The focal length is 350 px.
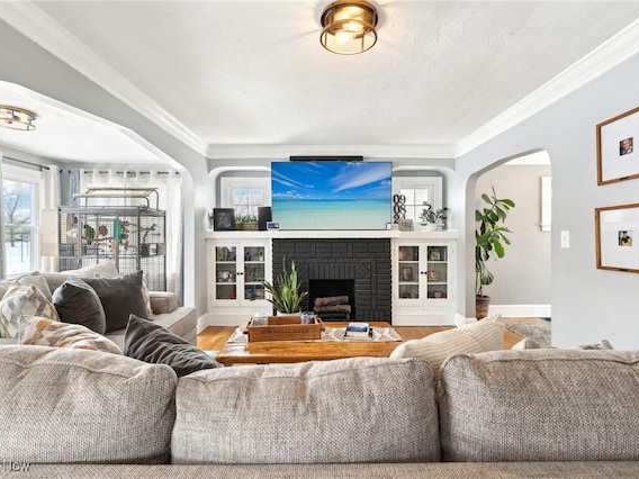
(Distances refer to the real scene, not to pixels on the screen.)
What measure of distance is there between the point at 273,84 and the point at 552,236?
8.09 feet

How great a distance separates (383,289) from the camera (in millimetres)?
4404

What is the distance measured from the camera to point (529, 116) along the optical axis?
2.95 meters

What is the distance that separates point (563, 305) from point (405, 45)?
218 centimetres

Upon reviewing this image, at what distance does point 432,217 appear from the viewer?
470 cm

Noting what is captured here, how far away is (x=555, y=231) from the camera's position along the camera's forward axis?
8.69 feet

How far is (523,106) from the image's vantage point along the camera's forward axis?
2920mm

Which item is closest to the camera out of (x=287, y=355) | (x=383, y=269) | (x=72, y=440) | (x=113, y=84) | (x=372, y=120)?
(x=72, y=440)

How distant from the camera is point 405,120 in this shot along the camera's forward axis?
11.2 feet

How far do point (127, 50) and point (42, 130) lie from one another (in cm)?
240

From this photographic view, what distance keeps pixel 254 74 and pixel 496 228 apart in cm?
360

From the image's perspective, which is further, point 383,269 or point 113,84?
point 383,269

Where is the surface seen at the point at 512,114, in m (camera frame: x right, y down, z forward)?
(1.76, -1.14, 3.11)

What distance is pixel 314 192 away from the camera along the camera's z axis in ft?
14.6

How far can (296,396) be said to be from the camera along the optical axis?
2.32ft

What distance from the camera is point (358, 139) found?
162 inches

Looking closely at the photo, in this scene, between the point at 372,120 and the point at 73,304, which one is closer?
the point at 73,304

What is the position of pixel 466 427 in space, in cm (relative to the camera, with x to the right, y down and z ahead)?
(30, 38, 69)

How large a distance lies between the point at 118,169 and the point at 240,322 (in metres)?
2.92

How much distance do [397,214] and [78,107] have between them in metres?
3.70

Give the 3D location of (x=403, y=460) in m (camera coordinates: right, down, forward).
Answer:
(0.17, 0.44, 0.68)

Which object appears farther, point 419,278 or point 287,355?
point 419,278

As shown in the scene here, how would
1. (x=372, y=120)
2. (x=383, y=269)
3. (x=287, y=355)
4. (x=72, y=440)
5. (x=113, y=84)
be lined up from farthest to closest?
(x=383, y=269) → (x=372, y=120) → (x=113, y=84) → (x=287, y=355) → (x=72, y=440)
